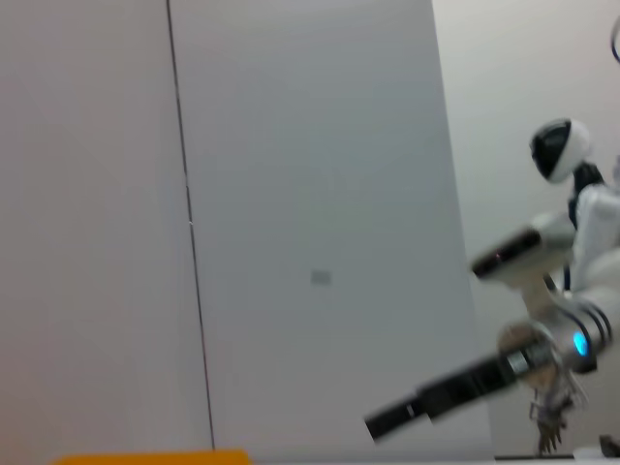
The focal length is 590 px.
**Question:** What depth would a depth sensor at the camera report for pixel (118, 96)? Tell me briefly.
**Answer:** Estimated at 0.793m.

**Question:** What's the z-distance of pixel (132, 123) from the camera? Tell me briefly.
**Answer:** 0.803m, roughly.

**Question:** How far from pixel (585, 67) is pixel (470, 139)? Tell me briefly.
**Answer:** I'd say 0.366m.

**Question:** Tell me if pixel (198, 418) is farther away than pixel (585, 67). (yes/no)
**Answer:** no

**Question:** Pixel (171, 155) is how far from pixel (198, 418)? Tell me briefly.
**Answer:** Roughly 0.397m.

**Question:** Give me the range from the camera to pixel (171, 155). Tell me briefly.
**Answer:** Roughly 0.893m from the viewpoint.

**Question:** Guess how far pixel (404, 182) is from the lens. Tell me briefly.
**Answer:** That's 0.843m.

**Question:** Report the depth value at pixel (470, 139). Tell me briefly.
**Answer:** It's 1.765m away.

